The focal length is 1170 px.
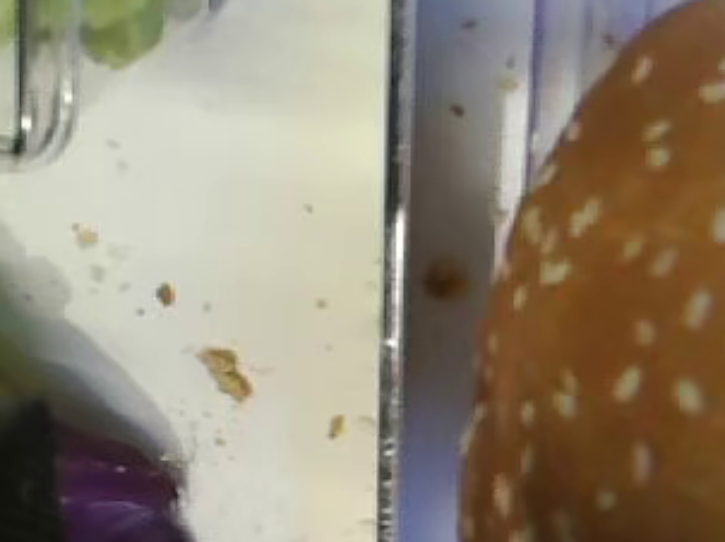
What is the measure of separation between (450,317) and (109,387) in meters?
0.072

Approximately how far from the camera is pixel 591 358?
3.77 inches

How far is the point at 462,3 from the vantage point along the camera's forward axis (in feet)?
0.554

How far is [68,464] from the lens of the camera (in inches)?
8.28

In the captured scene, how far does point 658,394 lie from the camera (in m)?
0.088

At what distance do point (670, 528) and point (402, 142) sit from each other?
9.6 centimetres

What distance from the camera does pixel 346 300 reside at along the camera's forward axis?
19.6 centimetres

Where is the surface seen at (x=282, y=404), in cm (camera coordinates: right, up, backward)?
(-1.4, -2.3, -21.0)

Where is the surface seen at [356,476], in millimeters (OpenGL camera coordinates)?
(-1, -36, -210)

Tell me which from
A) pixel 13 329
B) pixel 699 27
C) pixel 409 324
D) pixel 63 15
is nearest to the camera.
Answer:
pixel 699 27

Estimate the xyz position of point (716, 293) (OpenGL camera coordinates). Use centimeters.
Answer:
(2.6, -0.2, -8.6)

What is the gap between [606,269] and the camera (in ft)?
0.319

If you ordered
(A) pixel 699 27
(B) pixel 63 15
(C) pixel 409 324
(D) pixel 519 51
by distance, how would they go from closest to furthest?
1. (A) pixel 699 27
2. (B) pixel 63 15
3. (D) pixel 519 51
4. (C) pixel 409 324

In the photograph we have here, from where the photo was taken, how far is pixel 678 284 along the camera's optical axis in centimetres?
8.9

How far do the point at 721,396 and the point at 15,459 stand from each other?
6.2 cm

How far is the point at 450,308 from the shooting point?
190 mm

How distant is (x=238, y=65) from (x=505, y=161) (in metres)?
0.045

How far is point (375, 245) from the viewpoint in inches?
7.46

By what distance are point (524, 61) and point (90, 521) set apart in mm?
114

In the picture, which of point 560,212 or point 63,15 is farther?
point 63,15

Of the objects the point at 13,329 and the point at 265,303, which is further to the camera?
the point at 13,329

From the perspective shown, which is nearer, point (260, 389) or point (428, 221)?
point (428, 221)

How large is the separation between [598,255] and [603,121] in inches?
0.63
